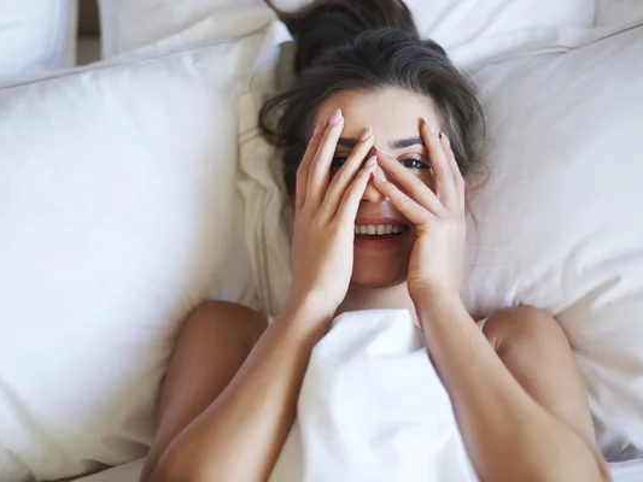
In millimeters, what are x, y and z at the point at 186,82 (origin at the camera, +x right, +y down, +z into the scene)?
(-207, -244, 1042)

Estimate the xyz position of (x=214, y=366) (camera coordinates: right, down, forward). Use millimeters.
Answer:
(-149, 175, 942)

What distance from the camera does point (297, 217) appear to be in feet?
3.23

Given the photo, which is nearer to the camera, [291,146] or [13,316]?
[13,316]

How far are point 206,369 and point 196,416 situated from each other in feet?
0.26

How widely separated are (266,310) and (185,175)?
26 centimetres

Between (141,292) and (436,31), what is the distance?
0.65 m

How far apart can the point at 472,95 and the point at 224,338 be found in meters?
0.53

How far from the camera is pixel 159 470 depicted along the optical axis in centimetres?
79

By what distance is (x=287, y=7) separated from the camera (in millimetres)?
1157

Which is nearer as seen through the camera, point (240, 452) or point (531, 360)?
point (240, 452)

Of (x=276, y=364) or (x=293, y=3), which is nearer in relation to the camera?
(x=276, y=364)

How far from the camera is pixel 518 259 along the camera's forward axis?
0.98 m

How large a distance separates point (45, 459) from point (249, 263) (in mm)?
409

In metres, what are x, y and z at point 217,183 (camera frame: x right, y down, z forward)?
(-0.16, -0.09, 1.03)

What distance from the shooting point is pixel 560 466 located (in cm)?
73

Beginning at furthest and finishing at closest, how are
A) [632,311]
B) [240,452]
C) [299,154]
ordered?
[299,154] > [632,311] > [240,452]

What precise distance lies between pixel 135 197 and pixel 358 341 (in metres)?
0.39

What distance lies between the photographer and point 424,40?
43.2 inches

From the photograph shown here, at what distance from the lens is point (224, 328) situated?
993 mm

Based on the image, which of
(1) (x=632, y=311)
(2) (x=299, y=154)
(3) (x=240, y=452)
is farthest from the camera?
(2) (x=299, y=154)

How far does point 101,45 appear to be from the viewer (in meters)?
1.27

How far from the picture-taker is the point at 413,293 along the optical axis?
2.99 feet
